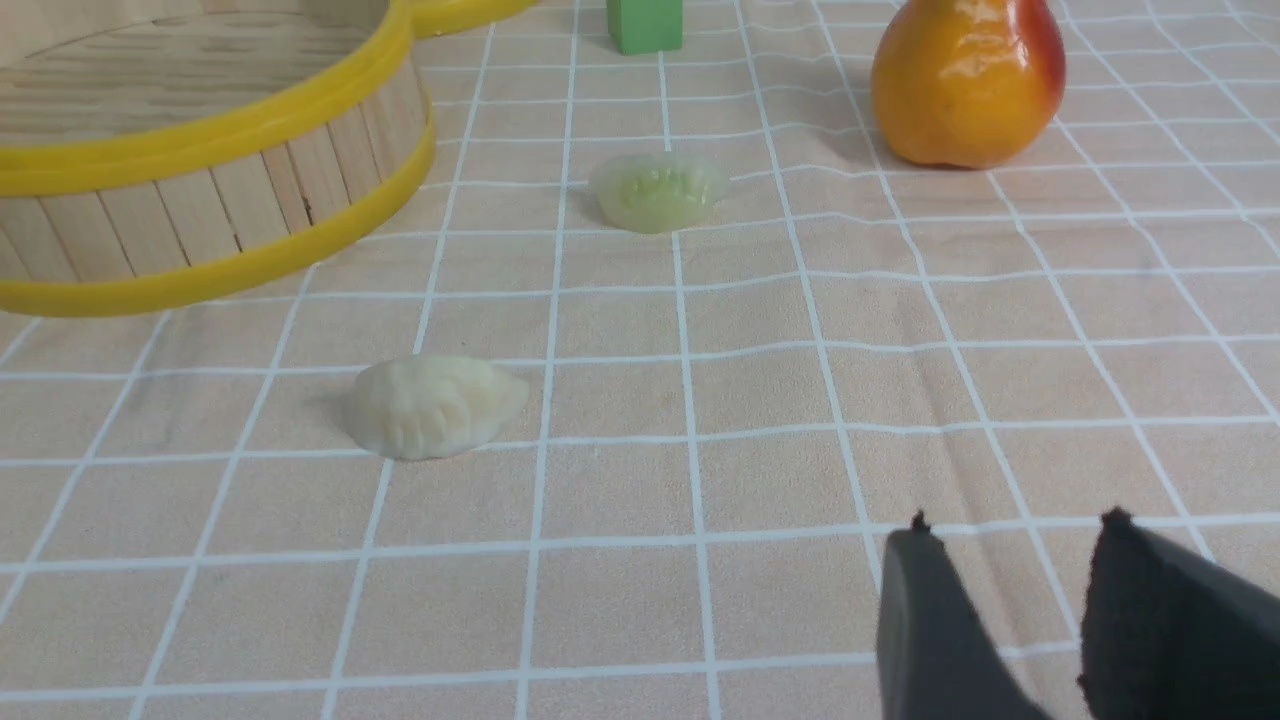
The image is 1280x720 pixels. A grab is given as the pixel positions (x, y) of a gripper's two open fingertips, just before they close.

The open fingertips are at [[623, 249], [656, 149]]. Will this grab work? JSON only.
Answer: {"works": true}

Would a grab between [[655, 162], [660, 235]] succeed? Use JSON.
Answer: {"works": true}

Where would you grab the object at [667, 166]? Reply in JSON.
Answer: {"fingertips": [[621, 240], [694, 153]]}

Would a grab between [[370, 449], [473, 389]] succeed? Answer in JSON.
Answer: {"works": false, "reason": "finger_hits_object"}

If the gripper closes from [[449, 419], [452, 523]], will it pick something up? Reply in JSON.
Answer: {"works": false, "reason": "finger_hits_object"}

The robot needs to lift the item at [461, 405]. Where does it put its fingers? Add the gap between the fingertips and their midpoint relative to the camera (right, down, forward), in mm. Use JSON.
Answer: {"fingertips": [[426, 490], [440, 356]], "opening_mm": 60, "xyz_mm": [-73, 14, 294]}

